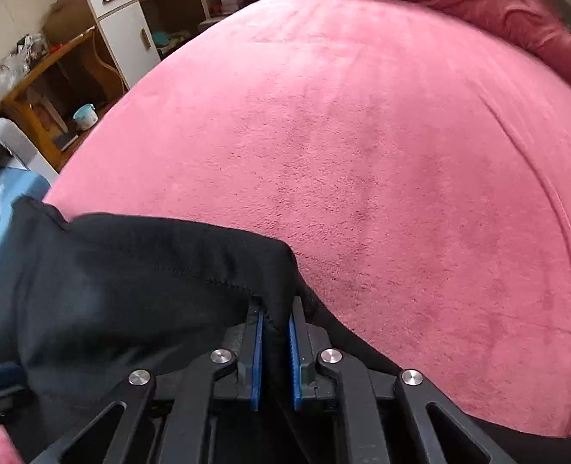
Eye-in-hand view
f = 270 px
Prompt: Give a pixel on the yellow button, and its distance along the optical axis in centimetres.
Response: no yellow button in view

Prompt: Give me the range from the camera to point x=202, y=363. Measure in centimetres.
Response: 6.7 cm

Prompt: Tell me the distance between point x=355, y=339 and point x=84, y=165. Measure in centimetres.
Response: 29.6 cm

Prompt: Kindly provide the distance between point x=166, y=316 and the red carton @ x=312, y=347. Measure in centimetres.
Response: not in this picture

